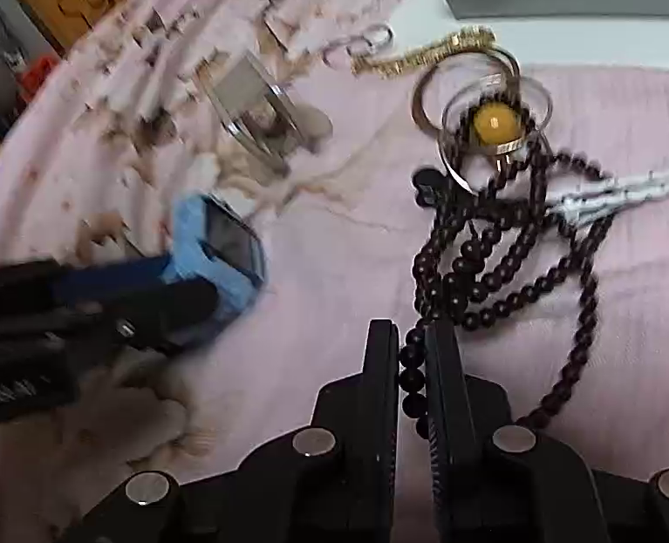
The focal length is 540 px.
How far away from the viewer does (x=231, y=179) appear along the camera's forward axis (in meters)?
0.278

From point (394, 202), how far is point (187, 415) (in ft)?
0.386

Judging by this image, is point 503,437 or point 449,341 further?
point 449,341

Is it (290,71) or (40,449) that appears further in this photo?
(290,71)

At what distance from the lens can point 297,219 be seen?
0.231 metres

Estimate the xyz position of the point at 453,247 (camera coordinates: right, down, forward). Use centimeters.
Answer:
(4.1, -0.8, 18.4)

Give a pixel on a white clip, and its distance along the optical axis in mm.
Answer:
(618, 192), 161 mm

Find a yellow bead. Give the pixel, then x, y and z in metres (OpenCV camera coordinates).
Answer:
(492, 122), at (0.060, -0.057, 0.194)

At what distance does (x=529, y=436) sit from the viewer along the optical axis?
0.262 feet

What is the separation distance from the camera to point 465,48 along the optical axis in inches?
9.65

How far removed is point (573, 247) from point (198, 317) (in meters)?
0.137

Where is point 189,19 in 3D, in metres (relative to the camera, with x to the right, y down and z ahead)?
(-0.129, -0.208, 0.408)

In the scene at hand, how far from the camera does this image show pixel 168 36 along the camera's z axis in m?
0.408

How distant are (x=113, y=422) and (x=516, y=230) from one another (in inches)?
7.13

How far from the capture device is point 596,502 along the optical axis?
6.4 centimetres

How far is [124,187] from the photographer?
318 millimetres

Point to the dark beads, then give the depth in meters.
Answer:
(484, 256), 0.169 meters

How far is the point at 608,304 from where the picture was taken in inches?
5.74

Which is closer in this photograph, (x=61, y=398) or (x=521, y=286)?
(x=61, y=398)
